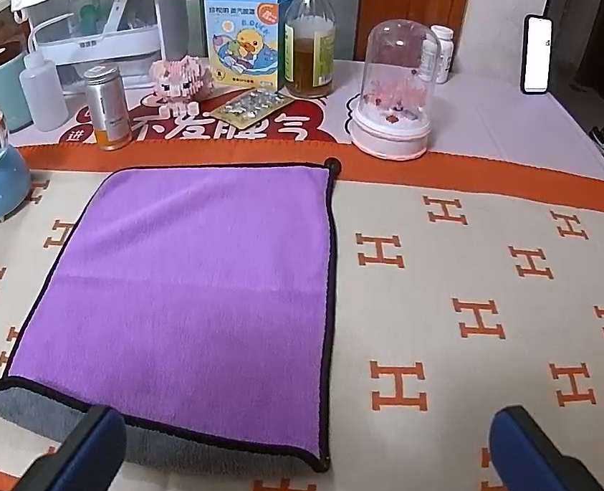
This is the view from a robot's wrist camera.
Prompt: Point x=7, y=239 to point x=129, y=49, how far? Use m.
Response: Approx. 0.355 m.

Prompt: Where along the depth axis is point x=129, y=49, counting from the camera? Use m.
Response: Approx. 0.609 m.

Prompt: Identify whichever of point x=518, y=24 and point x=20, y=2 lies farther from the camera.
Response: Point x=518, y=24.

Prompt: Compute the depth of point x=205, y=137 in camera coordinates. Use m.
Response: Approx. 0.577 m.

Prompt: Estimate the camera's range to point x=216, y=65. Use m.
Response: Approx. 0.665 m.

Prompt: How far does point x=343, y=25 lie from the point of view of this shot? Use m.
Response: Approx. 0.763 m.

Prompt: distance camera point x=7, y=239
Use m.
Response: Approx. 0.440 m.

